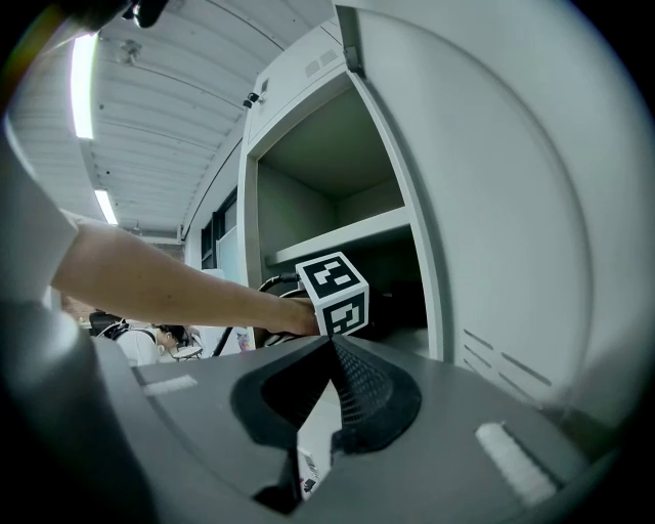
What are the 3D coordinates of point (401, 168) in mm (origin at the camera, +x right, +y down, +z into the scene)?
(54, -68, 99)

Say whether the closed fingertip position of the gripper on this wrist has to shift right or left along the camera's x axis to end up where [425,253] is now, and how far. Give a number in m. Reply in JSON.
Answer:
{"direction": "right", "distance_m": 0.070}

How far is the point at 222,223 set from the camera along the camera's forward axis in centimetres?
231.1

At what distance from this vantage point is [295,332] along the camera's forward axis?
19.8 cm

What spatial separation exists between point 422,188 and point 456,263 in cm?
5.6

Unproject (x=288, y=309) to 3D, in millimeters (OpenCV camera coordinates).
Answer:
(-53, 65, 194)

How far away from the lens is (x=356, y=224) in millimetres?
179

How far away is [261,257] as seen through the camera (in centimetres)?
25.5

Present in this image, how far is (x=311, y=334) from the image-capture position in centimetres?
20.3

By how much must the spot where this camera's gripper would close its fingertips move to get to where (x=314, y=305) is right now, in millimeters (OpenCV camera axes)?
(-8, -6, 50)

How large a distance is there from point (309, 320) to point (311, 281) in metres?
0.06

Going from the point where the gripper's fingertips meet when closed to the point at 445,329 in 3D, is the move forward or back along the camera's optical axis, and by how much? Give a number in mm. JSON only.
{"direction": "back", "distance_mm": 23}

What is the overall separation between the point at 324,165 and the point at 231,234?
6.792 feet

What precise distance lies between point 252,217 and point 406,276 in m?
0.43

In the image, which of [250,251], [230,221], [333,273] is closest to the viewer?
[333,273]

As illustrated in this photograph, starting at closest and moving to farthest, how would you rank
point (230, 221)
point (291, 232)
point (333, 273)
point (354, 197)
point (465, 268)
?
1. point (465, 268)
2. point (333, 273)
3. point (291, 232)
4. point (354, 197)
5. point (230, 221)

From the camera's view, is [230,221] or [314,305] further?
[230,221]

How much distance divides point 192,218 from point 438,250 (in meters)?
3.54

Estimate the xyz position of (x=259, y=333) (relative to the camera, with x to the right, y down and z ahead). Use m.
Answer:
(-0.107, 0.113, 0.214)

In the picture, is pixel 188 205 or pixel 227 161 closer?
pixel 227 161

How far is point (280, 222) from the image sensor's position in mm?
307

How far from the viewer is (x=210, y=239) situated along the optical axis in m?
2.65

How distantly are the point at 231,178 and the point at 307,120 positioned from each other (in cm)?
211.8

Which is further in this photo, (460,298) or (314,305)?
(314,305)

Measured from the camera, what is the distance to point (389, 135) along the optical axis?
0.10 meters

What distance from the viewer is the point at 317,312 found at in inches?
6.27

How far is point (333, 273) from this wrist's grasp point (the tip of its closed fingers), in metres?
0.09
